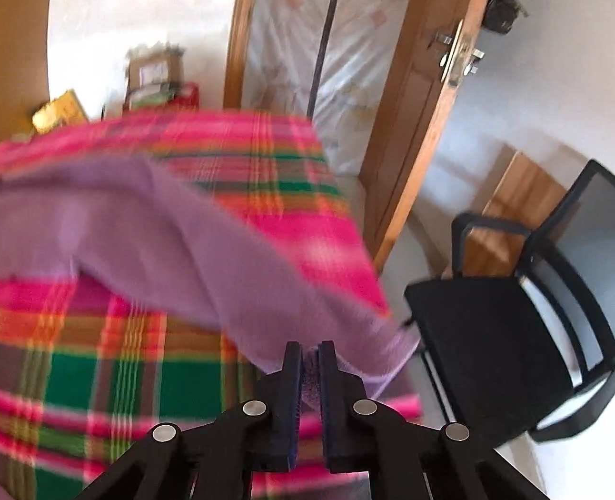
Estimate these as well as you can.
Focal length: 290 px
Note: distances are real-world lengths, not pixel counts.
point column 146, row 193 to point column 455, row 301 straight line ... 688 mm
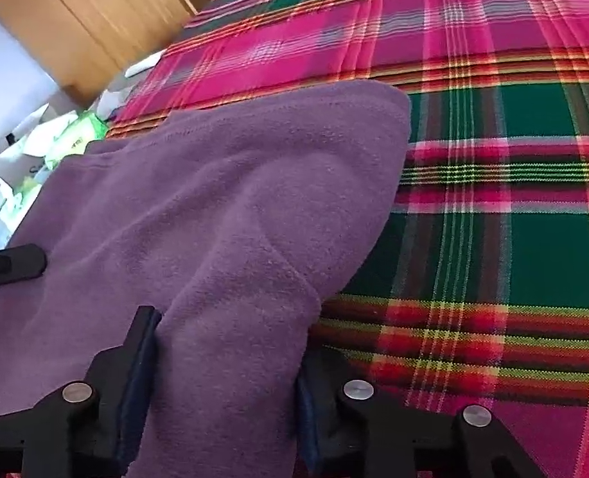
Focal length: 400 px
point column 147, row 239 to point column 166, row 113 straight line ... 208 mm
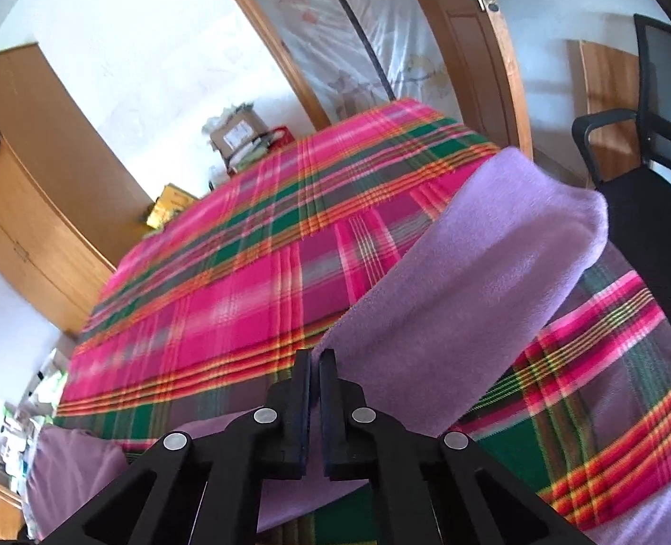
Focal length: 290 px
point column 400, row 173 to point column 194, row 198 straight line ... 1390 mm
